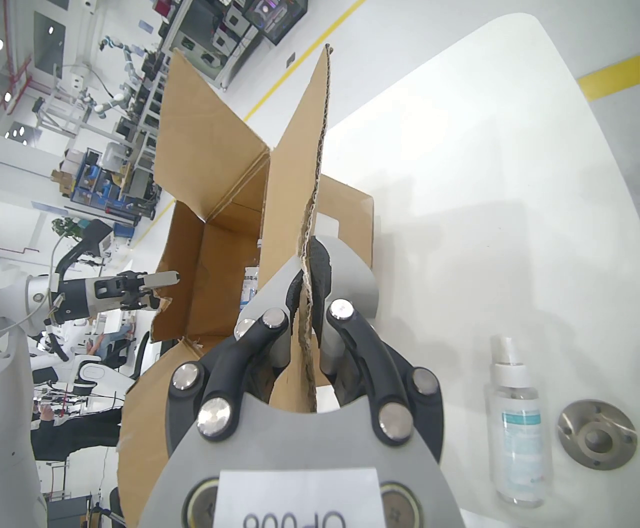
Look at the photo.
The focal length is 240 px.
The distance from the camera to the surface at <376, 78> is 1.274 meters.
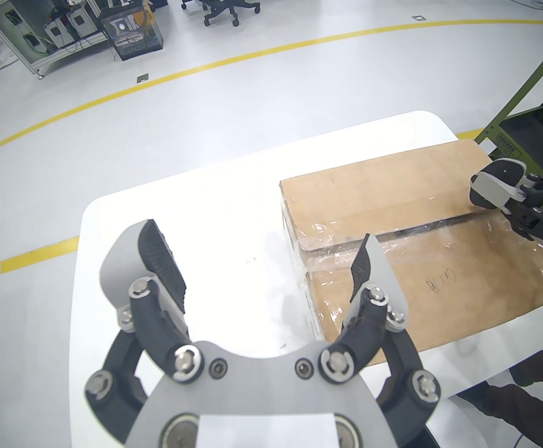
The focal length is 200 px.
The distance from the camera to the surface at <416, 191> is 0.267 meters.
